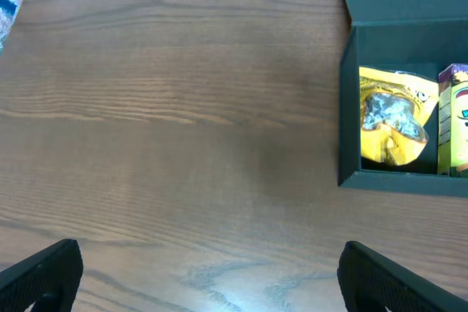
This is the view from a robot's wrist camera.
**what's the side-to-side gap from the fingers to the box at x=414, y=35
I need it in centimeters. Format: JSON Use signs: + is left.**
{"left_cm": -24.4}

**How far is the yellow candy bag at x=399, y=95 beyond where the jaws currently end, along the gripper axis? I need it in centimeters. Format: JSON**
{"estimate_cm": 25.0}

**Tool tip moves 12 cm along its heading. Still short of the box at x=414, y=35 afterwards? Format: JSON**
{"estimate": true}

